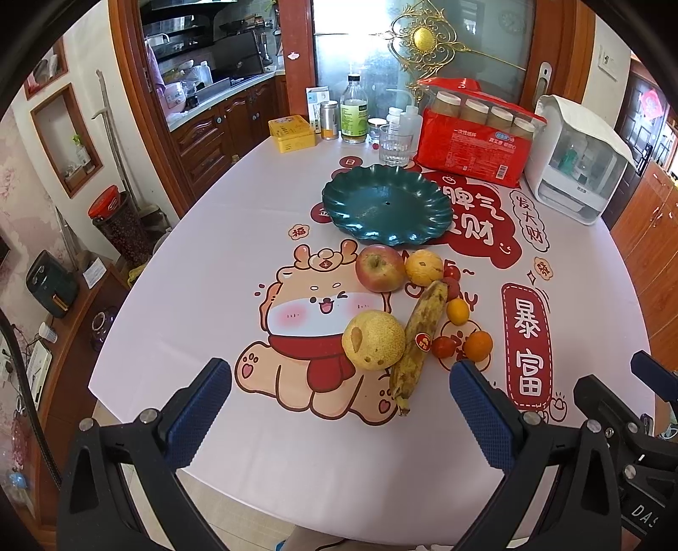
farther of the surface at (320, 331) and the surface at (119, 229): the surface at (119, 229)
the surface at (214, 176) distance from lens: 1.396 metres
measured distance the surface at (119, 229) to the surface at (448, 251): 1.398 metres
the surface at (301, 211) range from camera: 0.469 metres
